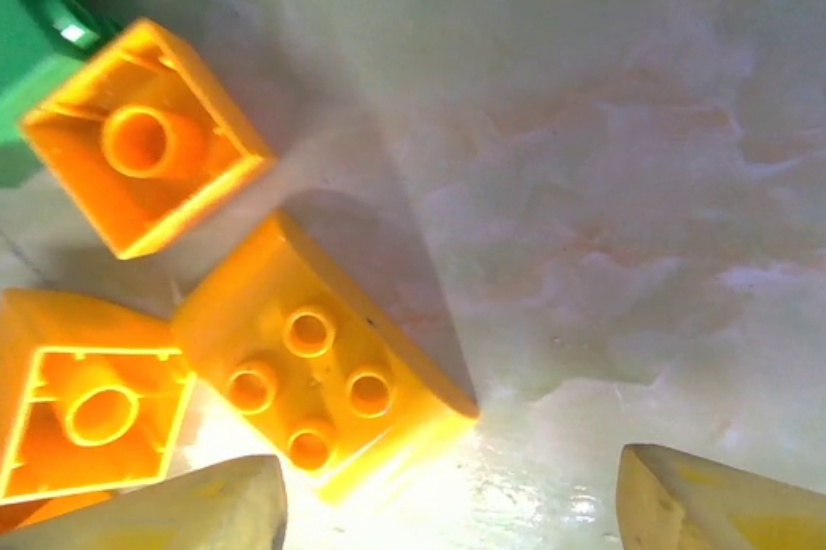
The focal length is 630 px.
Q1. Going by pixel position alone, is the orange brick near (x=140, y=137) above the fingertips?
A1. yes

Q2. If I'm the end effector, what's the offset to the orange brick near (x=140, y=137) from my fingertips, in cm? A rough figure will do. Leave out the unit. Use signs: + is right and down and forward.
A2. (-6, -4, 5)

